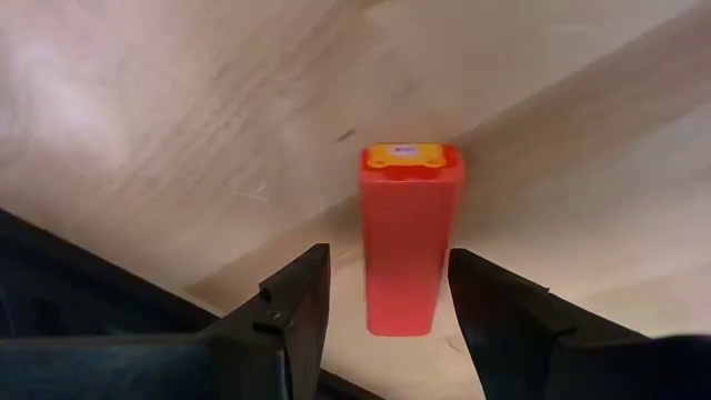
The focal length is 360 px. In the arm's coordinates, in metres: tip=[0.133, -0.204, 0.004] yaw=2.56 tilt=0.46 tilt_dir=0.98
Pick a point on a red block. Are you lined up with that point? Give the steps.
Red block: at (411, 171)
Where the gripper would land: (391, 266)
Error right in the image ~ 0.002 m
Error up in the image ~ 0.039 m
Image right, in the arm's axes = (cos(yaw), sin(yaw)) = (cos(2.56), sin(2.56)) = (-0.836, 0.549)
Image up, in the arm's axes = (-sin(yaw), cos(yaw)) = (-0.549, -0.836)
Move = error right * image right + error up * image up = 0.002 * (-0.836, 0.549) + 0.039 * (-0.549, -0.836) = (-0.023, -0.032) m
New position = tip + move = (0.133, -0.204) + (-0.023, -0.032) = (0.110, -0.236) m
Length of the move = sqrt((-0.023)**2 + (-0.032)**2) = 0.039 m
Lined up (within 0.02 m)? 0.039 >= 0.02, so no
